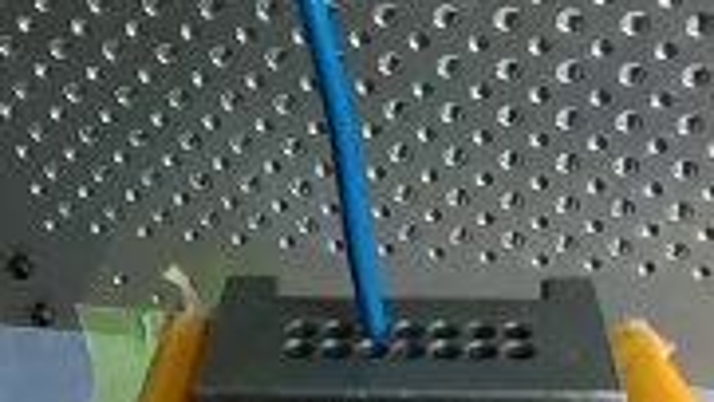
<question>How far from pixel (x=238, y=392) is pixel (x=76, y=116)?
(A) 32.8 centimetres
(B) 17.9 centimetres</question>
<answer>(A) 32.8 centimetres</answer>
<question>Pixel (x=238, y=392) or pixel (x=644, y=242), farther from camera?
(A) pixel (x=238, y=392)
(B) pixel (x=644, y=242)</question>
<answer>(B) pixel (x=644, y=242)</answer>
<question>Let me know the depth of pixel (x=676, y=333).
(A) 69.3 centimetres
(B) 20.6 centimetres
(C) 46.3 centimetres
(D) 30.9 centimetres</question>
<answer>(C) 46.3 centimetres</answer>
